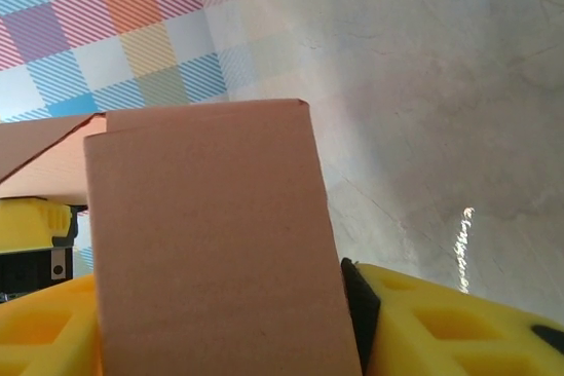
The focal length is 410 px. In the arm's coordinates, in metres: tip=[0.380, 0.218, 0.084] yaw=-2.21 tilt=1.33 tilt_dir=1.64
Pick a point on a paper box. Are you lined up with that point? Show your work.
Paper box: pixel (219, 277)
Going straight down, the gripper lands at: (523, 184)
Offset right in the image ≈ 0.000 m
Offset up in the image ≈ 0.029 m (measured parallel to the ground, though from here the point appears below the landing spot)
Image right, in the arm's axes = (cos(yaw), sin(yaw)) = (cos(-2.21), sin(-2.21)) = (-0.597, -0.803)
Image up, in the arm's axes = (-sin(yaw), cos(yaw)) = (0.803, -0.597)
Move = offset right · image right + offset up · image up = 0.000 · (-0.597, -0.803) + 0.029 · (0.803, -0.597) = (0.023, -0.017) m
Goal = tip + move = (0.380, 0.218) + (0.023, -0.017) = (0.403, 0.201) m
Length of the move = √(0.023² + (-0.017)²) = 0.029 m
Lined up (within 0.02 m)? 0.029 ≥ 0.02, so no
